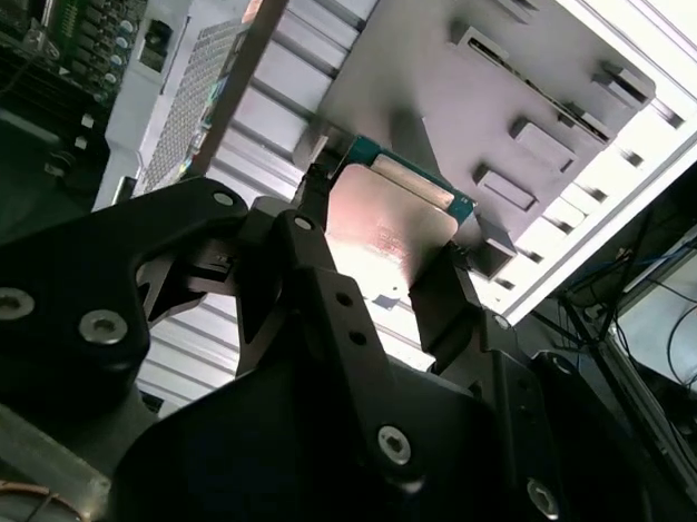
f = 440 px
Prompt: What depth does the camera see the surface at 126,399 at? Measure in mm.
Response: approx. 65 millimetres

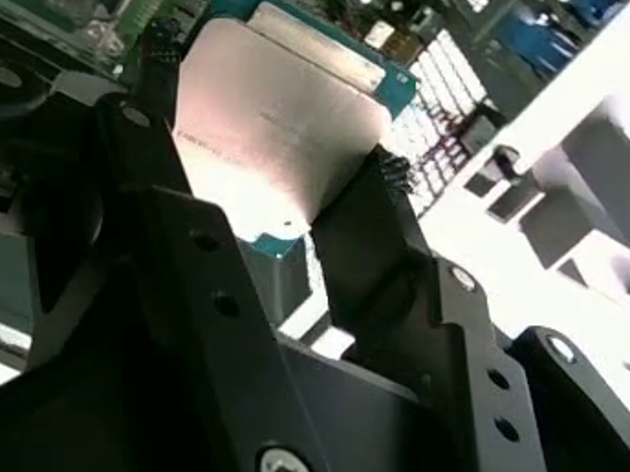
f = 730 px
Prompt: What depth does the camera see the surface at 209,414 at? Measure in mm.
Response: approx. 65 millimetres

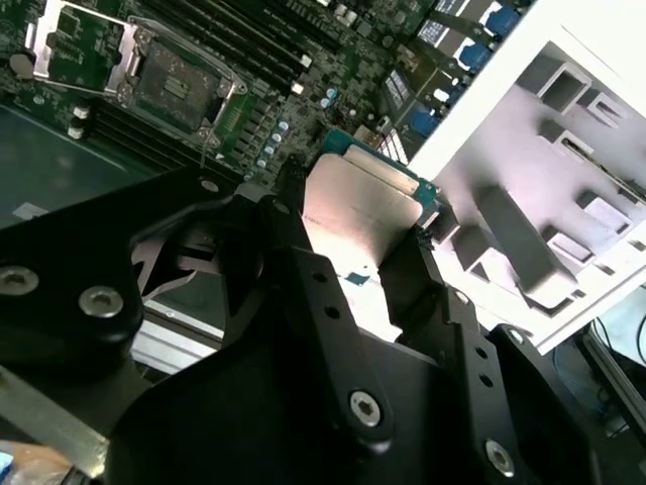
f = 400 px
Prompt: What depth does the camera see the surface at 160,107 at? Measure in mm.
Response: approx. 342 millimetres

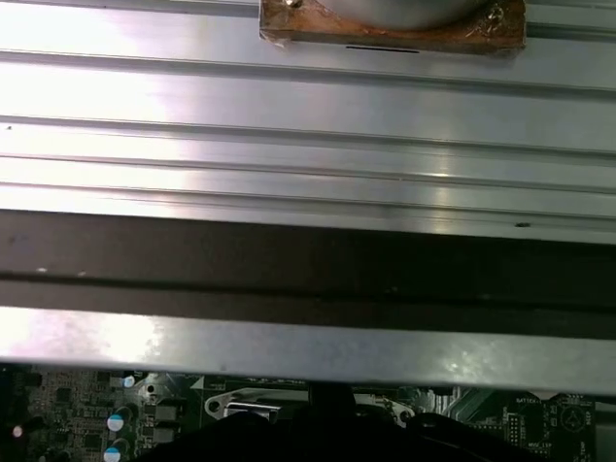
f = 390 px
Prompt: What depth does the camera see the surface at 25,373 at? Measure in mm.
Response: approx. 186 millimetres

